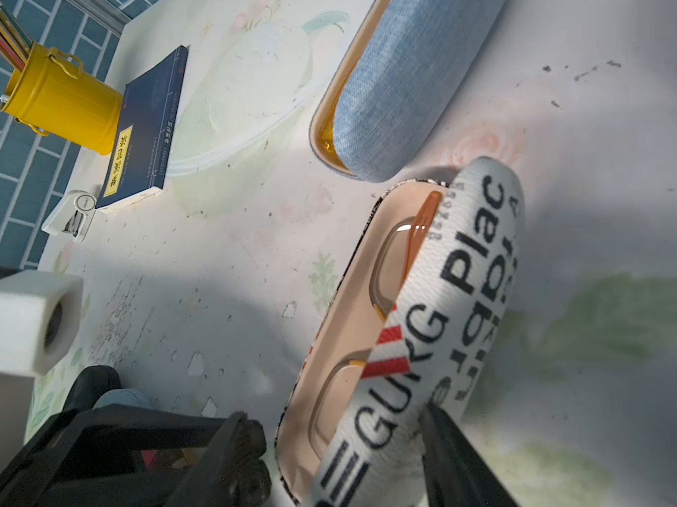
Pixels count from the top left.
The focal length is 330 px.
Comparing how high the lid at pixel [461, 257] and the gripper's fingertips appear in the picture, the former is higher.
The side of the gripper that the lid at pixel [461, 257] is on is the right.
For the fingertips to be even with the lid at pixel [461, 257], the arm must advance 1.6 centimeters.
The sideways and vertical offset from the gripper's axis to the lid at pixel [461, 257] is 3.4 centimeters right and 4.2 centimeters up.
